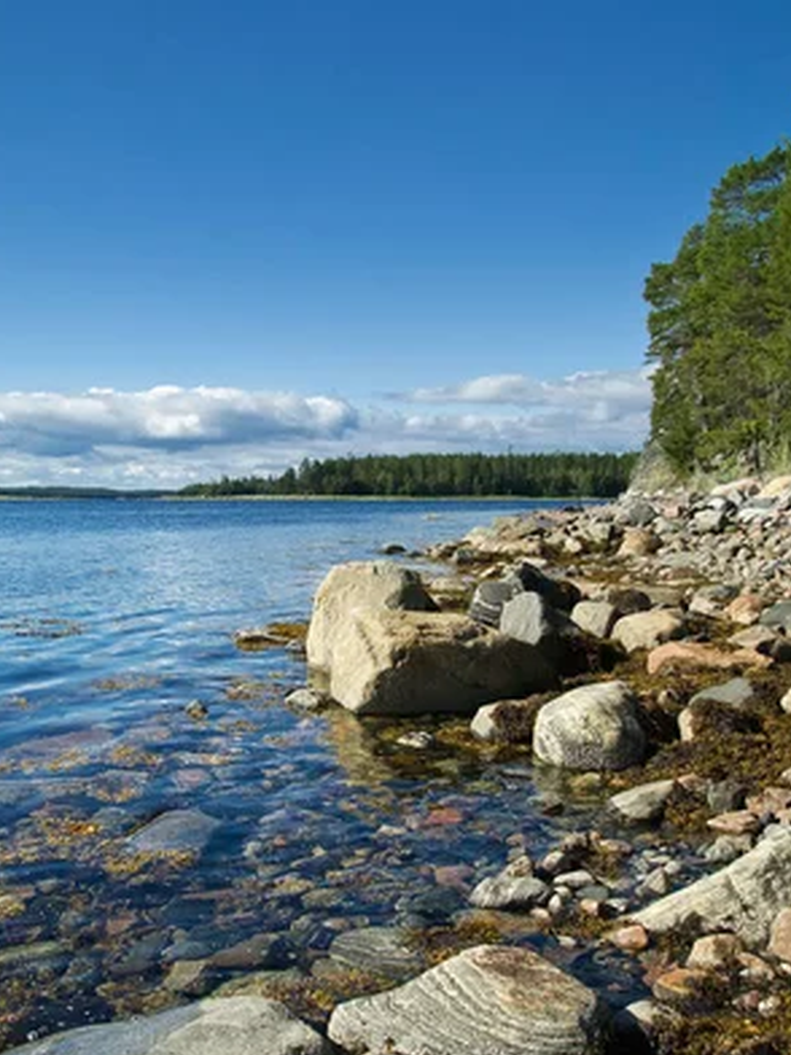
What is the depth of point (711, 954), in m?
5.180
